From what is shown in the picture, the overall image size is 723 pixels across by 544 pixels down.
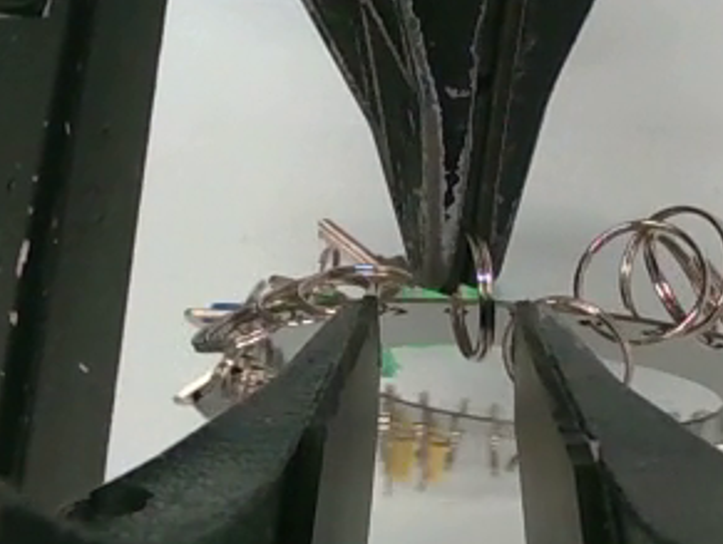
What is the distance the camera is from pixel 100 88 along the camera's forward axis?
43.4 centimetres

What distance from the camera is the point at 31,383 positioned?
1.304ft

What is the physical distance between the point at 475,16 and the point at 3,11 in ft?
1.17

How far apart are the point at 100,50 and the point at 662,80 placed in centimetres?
25.3

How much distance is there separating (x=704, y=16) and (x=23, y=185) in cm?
31.2

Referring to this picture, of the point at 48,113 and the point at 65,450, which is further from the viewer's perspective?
the point at 48,113

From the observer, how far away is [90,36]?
44.1cm

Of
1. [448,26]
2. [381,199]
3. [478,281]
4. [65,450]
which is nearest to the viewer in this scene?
[448,26]

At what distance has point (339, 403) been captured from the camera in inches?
4.19

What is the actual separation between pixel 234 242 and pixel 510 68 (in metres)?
0.29

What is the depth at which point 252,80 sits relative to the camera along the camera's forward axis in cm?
42.8

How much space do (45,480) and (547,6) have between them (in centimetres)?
31.9

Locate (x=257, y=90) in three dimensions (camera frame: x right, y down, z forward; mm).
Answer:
(-45, -80, 426)

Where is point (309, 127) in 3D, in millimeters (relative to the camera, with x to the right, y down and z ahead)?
(-22, -63, 422)

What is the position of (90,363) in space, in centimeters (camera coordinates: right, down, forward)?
(-10.6, 3.6, 39.9)

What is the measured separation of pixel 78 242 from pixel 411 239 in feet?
0.92

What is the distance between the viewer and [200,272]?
1.332 ft

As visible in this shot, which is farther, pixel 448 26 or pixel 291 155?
pixel 291 155

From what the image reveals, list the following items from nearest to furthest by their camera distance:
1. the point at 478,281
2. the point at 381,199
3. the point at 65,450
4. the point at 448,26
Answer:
the point at 448,26, the point at 478,281, the point at 65,450, the point at 381,199

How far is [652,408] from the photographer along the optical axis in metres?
0.10

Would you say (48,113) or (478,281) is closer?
(478,281)

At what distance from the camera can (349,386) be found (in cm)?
11.5

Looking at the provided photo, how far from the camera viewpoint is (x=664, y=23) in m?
0.44
